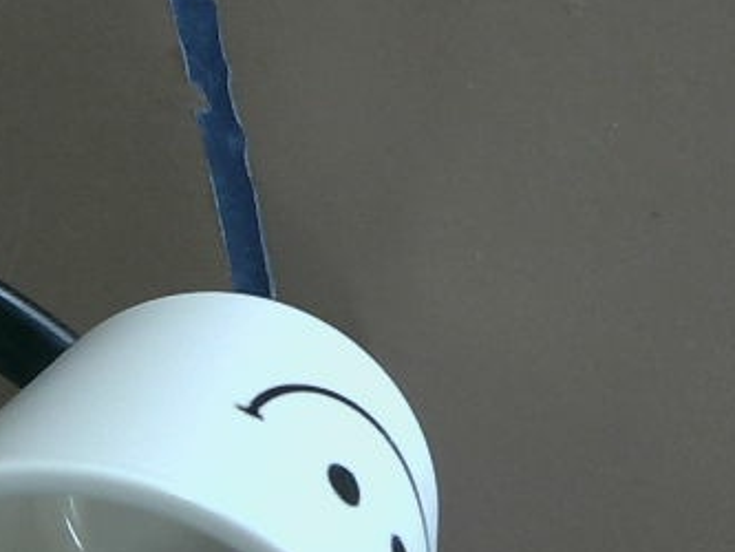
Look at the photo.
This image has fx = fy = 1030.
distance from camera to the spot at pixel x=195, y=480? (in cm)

13.0cm or so.

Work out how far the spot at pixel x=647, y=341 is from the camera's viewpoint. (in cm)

Estimated at 22.7cm.

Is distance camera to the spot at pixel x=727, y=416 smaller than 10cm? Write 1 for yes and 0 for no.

0

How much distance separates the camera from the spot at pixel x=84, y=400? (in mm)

About 143mm.

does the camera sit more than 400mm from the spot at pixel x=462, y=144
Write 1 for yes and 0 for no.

0

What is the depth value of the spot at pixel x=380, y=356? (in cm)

The spot at pixel x=380, y=356 sits about 23.3cm away.

